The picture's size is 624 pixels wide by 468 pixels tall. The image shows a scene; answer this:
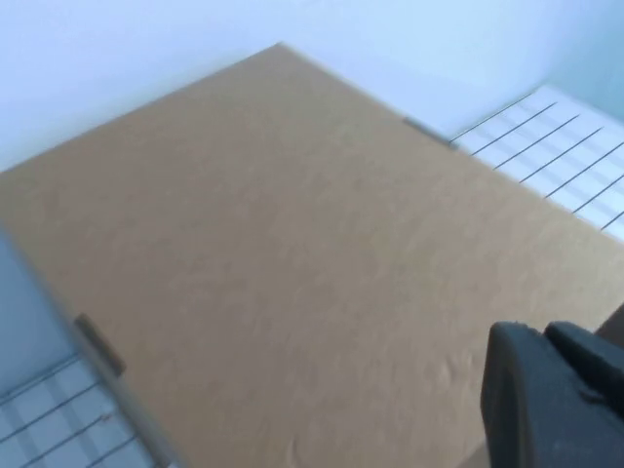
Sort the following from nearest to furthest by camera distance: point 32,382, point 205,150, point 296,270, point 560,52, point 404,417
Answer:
point 404,417 → point 296,270 → point 205,150 → point 32,382 → point 560,52

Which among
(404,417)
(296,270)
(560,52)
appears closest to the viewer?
(404,417)

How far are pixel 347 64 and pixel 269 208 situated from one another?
28.5 cm

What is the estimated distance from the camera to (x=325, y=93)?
0.494 metres

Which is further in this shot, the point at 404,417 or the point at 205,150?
the point at 205,150

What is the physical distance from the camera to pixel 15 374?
618mm

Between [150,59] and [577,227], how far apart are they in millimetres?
349

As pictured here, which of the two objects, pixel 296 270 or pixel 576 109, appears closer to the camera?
pixel 296 270

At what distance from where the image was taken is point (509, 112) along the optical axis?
2.917 ft

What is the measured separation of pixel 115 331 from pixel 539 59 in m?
0.748

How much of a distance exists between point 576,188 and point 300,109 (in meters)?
0.469

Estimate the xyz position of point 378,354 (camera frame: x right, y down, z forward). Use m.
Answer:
(0.041, 0.063, 0.332)

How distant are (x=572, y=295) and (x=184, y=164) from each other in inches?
10.94

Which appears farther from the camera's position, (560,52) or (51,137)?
(560,52)

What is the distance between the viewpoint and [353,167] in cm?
43.3

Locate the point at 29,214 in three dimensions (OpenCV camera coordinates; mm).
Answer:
(-192, -19, 413)

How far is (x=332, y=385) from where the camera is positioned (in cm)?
32.1

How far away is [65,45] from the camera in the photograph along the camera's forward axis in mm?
438

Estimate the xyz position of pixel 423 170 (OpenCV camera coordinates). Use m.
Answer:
(0.085, -0.052, 0.429)

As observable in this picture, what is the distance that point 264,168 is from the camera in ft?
1.425

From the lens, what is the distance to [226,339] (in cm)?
33.9

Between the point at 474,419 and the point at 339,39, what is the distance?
1.377ft

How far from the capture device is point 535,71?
87.2 centimetres
